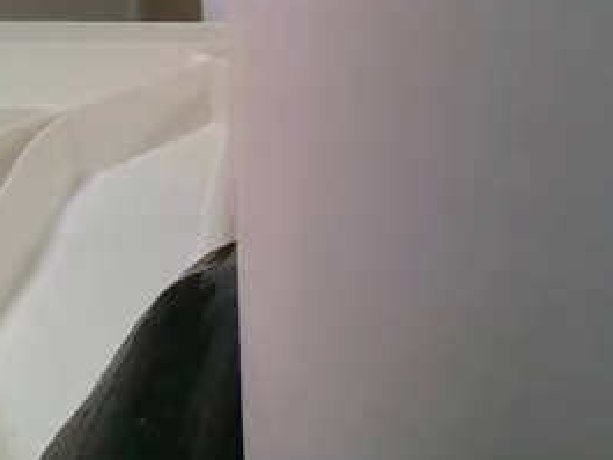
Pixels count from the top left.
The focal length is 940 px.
Euclidean distance the surface at <70, 438> to the surface at <232, 405>: 0.012 m
point-to-point distance the surface at <128, 174>–the surface at <137, 412>: 0.288 m
spatial distance the surface at <109, 107> to the surface at <54, 135>: 0.030 m
the surface at <137, 412> z-depth: 0.064 m
measured depth of the surface at <128, 174>: 0.345 m
camera range to the surface at <232, 405>: 0.064 m
the surface at <160, 389> or the surface at <109, 107> farther away: the surface at <109, 107>
